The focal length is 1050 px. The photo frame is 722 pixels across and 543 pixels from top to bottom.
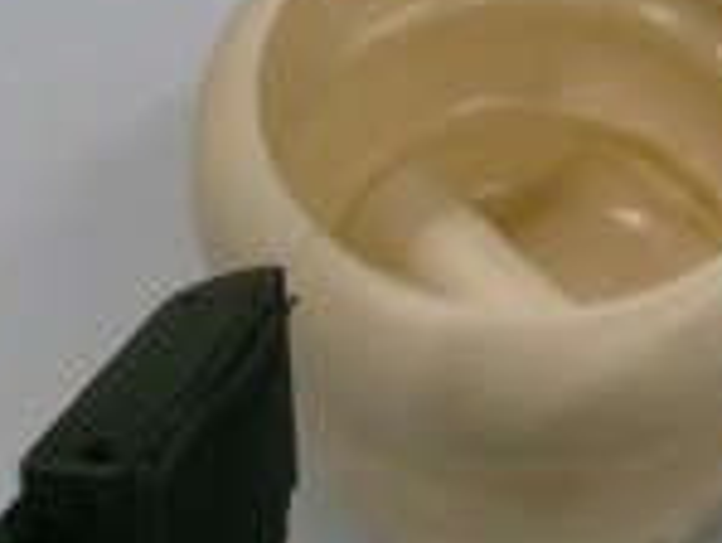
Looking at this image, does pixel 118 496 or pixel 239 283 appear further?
pixel 239 283

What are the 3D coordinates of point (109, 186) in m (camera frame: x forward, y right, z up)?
(0.270, -0.061, 0.021)

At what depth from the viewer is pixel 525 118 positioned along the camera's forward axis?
216 millimetres

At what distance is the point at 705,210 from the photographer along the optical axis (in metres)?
0.209

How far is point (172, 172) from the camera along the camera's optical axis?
0.887 ft

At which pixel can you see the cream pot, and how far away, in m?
(535,215), 0.232 m

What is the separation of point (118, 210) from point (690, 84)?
0.471ft

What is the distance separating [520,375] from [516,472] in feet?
0.057

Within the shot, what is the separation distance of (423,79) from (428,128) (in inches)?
0.50

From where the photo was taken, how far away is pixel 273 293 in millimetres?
96

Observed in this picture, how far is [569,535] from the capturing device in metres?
0.171

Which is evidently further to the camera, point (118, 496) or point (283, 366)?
point (283, 366)

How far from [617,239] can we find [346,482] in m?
0.082

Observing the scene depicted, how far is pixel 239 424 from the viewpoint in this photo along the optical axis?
84 millimetres

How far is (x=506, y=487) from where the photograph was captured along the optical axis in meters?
0.149

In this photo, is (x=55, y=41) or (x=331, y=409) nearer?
(x=331, y=409)

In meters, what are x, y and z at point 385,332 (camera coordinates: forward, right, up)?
(0.131, 0.003, -0.007)

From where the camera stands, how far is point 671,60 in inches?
7.45
